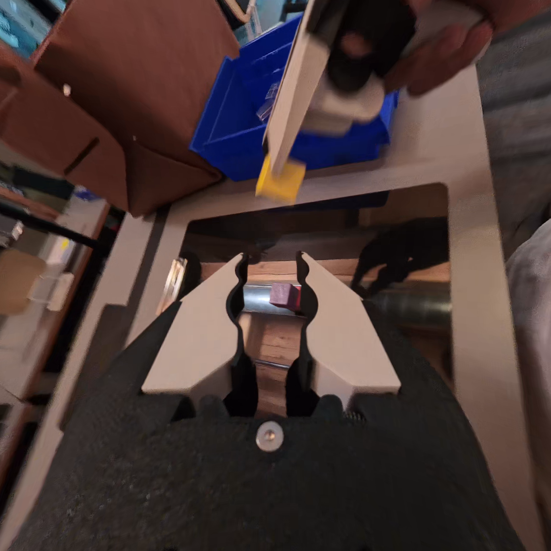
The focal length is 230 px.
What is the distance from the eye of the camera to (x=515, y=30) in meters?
1.359

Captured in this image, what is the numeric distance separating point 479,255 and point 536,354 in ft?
0.313

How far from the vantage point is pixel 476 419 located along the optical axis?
0.195m

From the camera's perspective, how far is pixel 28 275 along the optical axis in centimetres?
133.6

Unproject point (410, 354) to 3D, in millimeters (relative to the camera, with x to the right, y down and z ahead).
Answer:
(42, 25, 72)

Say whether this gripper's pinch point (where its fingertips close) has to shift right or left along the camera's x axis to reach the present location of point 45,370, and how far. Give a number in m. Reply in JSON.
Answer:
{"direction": "left", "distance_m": 1.338}

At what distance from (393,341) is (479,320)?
0.205m

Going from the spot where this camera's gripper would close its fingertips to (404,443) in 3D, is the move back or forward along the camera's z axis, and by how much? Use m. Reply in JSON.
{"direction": "back", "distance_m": 0.104}

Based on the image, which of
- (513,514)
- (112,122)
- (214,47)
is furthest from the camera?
(214,47)

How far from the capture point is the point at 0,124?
1.126 feet

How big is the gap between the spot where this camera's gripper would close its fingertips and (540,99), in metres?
1.914

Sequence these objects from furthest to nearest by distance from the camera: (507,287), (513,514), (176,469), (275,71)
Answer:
(275,71) > (507,287) > (513,514) > (176,469)

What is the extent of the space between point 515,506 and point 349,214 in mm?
302

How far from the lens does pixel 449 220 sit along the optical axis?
25.4 cm

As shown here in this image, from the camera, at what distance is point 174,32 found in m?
0.374

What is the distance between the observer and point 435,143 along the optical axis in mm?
288

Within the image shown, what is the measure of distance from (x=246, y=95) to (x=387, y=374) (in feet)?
1.870

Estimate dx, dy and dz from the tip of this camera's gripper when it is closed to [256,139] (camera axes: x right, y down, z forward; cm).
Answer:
(-2.7, -17.8, 17.5)

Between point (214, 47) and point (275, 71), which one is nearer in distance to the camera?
point (275, 71)

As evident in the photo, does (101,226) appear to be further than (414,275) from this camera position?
Yes

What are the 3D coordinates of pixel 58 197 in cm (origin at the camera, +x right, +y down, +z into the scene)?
(-200.3, -72.1, 213.8)

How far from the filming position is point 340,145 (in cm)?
30.7

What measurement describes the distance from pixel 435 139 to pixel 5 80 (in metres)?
0.532

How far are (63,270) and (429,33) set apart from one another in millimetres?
2007

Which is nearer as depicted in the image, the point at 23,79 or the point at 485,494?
the point at 485,494

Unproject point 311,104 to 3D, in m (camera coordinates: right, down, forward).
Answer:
(0.020, -0.096, 0.130)

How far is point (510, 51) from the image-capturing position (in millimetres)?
1335
